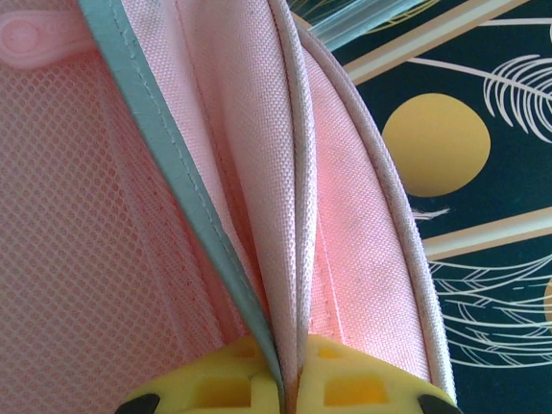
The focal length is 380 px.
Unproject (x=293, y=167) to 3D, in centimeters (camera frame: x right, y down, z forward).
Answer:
(0.4, -0.9, 8.5)

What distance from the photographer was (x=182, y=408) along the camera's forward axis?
0.060 m

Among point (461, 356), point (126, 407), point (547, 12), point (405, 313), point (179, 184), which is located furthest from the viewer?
point (461, 356)

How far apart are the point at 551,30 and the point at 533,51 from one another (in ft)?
0.109

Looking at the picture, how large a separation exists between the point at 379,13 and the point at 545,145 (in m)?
0.343

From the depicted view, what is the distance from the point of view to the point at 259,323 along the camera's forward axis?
0.239 ft

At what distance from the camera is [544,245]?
610 mm

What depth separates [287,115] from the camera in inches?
3.46

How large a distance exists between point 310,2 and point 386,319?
0.603 metres

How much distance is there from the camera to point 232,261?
0.252 feet

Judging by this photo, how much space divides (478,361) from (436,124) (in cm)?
43.7

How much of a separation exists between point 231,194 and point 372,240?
0.042m

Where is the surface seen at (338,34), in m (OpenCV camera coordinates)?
(0.112, -0.309, 0.683)

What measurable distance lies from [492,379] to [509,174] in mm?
373

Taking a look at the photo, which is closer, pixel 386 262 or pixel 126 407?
pixel 126 407

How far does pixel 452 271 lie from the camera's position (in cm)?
68.0

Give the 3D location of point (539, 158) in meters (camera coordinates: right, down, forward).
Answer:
(0.417, -0.078, 0.598)

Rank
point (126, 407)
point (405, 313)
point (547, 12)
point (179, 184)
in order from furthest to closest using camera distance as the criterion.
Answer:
point (547, 12) → point (405, 313) → point (179, 184) → point (126, 407)

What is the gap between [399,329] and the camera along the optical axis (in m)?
0.099

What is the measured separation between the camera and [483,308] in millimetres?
666

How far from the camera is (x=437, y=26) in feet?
2.062

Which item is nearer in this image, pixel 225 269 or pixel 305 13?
pixel 225 269

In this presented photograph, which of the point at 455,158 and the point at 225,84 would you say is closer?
the point at 225,84
